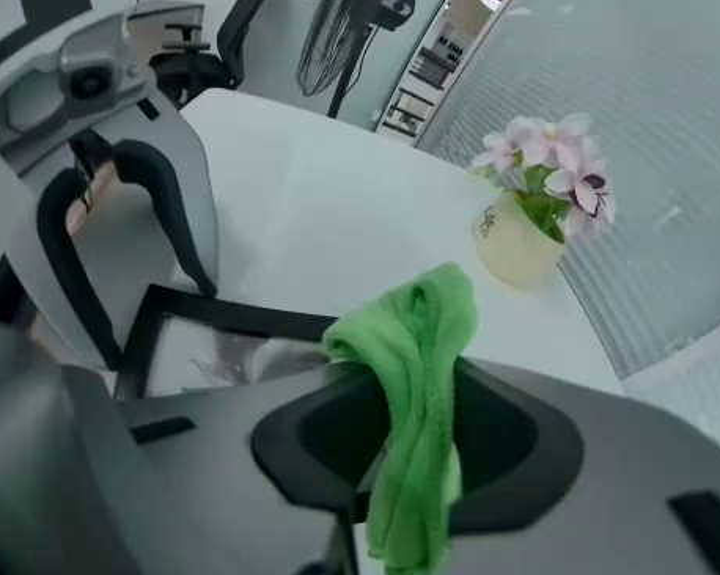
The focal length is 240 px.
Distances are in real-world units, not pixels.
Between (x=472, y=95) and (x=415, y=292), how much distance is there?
0.915m

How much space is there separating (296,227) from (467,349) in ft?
0.566

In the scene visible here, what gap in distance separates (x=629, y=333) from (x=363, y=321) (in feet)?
1.422

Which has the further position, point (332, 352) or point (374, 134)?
point (374, 134)

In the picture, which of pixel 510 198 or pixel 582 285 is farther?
pixel 582 285

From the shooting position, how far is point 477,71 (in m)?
0.570

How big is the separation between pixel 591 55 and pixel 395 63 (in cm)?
150.1

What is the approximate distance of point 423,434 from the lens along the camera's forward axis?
0.290 ft

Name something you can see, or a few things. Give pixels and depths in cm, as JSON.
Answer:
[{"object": "green cloth", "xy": [418, 333], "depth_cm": 10.4}]

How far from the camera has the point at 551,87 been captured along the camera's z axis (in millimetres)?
318

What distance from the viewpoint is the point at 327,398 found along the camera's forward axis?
7.3cm

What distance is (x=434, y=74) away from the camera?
1.767 m

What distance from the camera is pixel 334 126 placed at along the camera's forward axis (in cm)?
31.4

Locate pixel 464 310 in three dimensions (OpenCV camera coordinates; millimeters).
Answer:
(47, 12, 102)

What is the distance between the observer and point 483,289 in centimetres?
22.7

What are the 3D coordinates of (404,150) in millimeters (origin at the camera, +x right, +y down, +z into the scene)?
(68, -231, 352)

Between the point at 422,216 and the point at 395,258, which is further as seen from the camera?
the point at 422,216

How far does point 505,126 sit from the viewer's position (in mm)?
473
